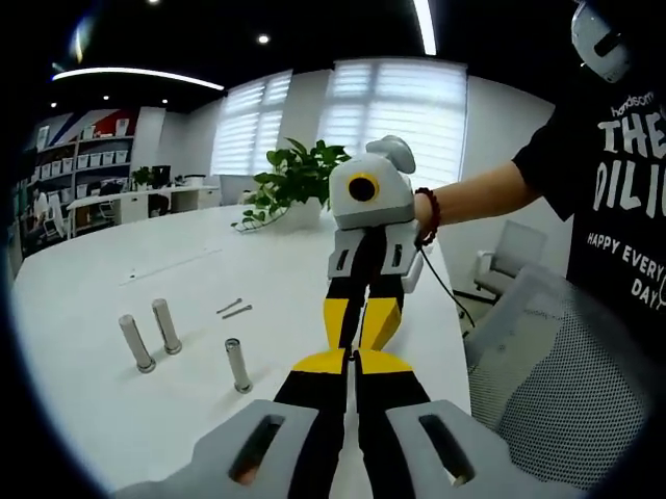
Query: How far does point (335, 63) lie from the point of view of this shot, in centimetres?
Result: 224.8
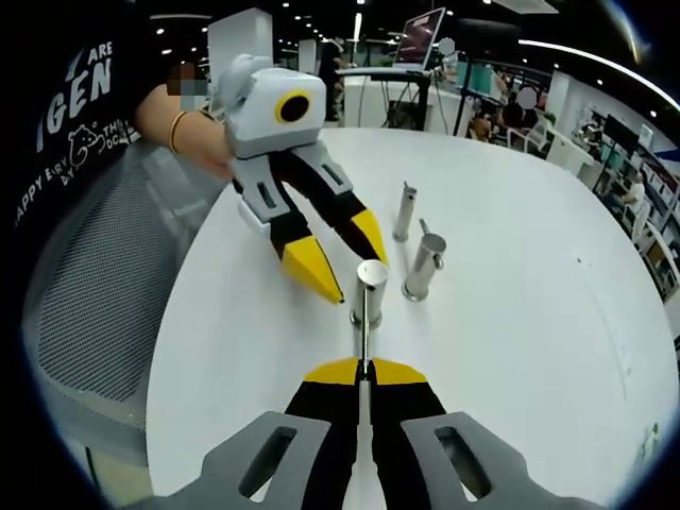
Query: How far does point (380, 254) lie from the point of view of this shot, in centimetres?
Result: 16.4
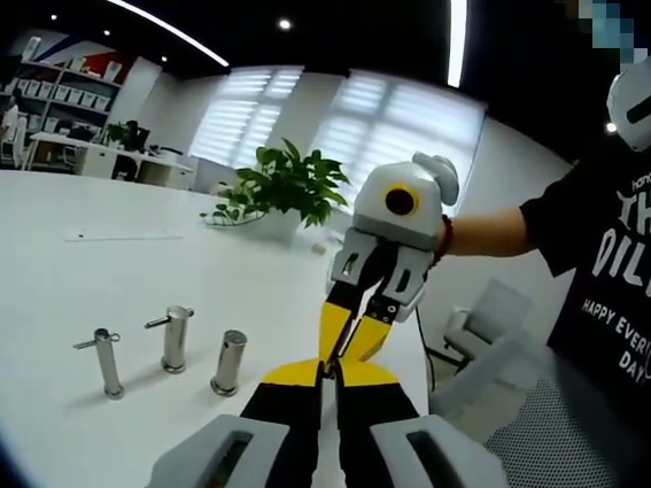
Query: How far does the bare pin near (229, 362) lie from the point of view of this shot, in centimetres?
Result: 17.0
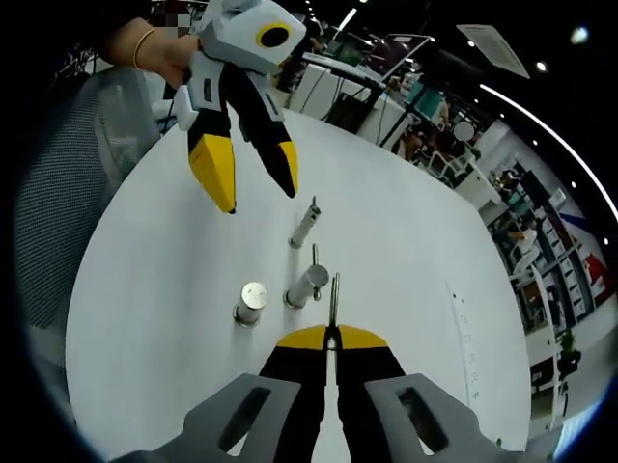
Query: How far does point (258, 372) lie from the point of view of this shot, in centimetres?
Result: 14.7
